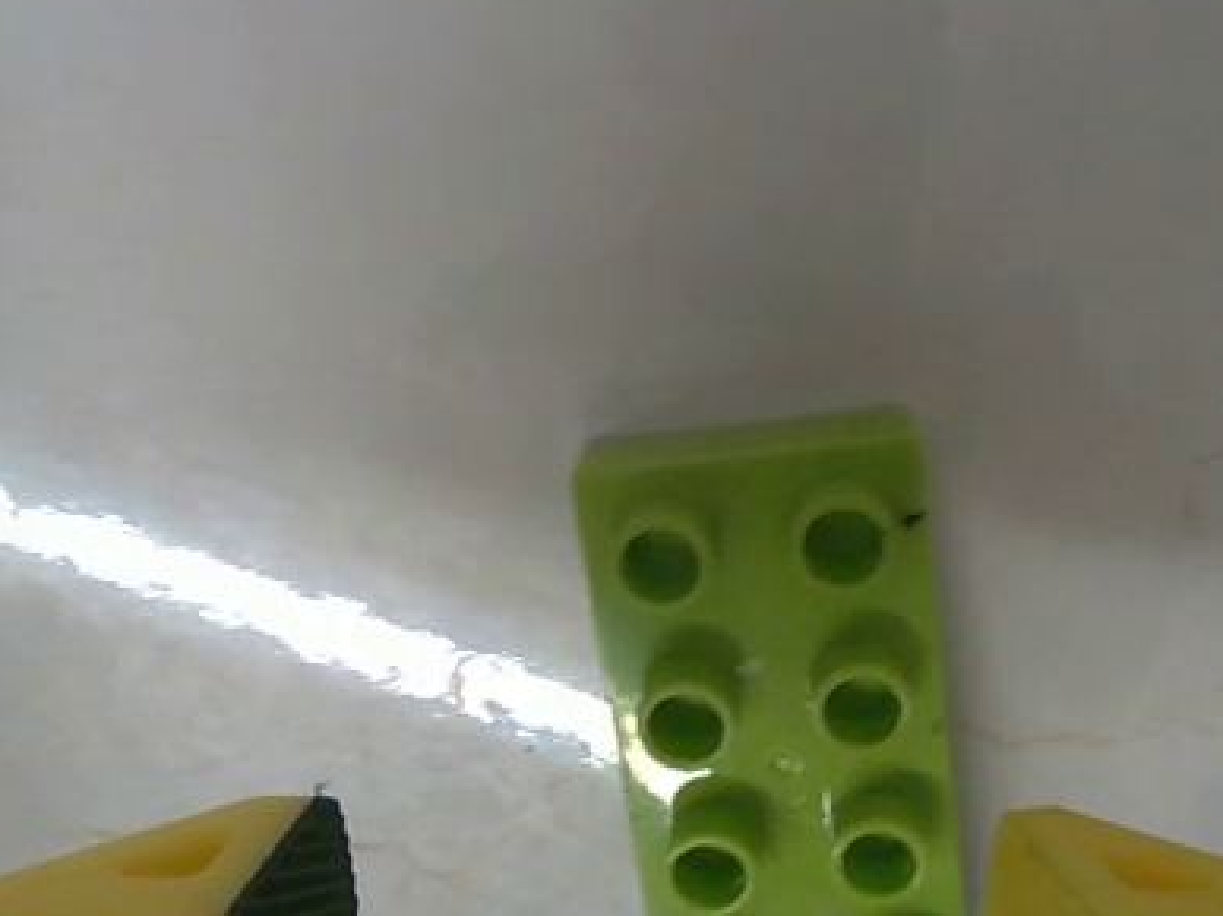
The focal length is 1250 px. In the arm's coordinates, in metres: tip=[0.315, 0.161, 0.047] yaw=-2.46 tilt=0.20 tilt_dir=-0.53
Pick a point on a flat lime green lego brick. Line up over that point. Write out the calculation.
Flat lime green lego brick: at (775, 731)
Spot straight below the gripper: (681, 721)
Gap right in the image ≈ 0.008 m
Gap up in the image ≈ -0.003 m
Image right, in the arm's axes = (cos(yaw), sin(yaw)) = (cos(-2.46), sin(-2.46)) = (-0.777, -0.630)
Image up, in the arm's axes = (-sin(yaw), cos(yaw)) = (0.630, -0.777)
Move = gap right * image right + gap up * image up = 0.008 * (-0.777, -0.630) + (-0.003) * (0.630, -0.777) = (-0.008, -0.003) m
Goal = tip + move = (0.315, 0.161) + (-0.008, -0.003) = (0.307, 0.158) m
Length of the move = sqrt((-0.008)^2 + (-0.003)^2) = 0.009 m
Lined up to begin with (within 0.02 m)? 0.009 < 0.02, so yes
